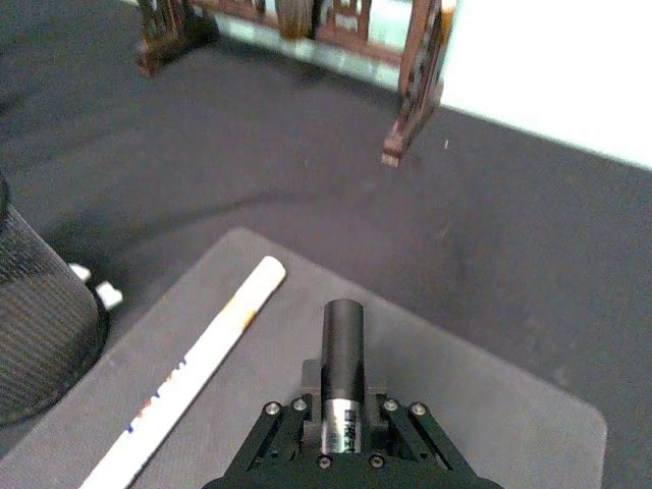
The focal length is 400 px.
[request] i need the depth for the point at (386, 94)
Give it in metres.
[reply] The camera is 0.363 metres from the point at (386, 94).
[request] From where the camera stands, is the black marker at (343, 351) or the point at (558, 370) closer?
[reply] Pretty sure it's the black marker at (343, 351).
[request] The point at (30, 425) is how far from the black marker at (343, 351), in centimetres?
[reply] It comes to 15.3 centimetres.
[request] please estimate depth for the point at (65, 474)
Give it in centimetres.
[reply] Estimated at 17.2 centimetres.
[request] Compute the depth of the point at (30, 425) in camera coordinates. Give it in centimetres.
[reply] Its depth is about 18.5 centimetres.
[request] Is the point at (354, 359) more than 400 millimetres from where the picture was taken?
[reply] No
